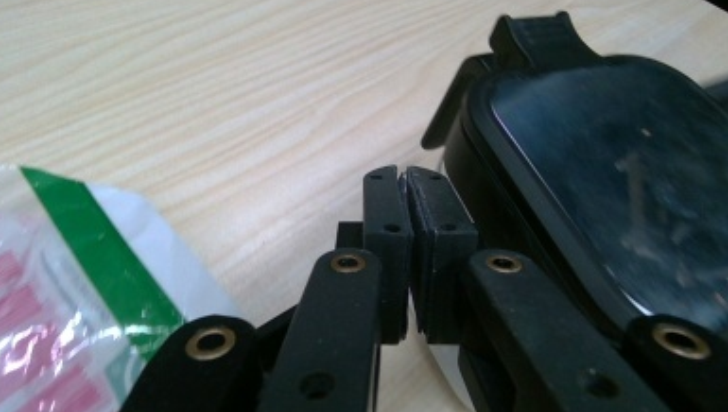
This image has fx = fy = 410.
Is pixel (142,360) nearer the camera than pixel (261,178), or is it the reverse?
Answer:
It's pixel (142,360).
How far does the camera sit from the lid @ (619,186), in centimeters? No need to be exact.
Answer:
It's roughly 9 cm from the lens.
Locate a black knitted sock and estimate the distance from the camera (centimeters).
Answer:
I'd need a view that shows the black knitted sock, and this one doesn't.
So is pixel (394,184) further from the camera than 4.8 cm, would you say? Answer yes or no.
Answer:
Yes
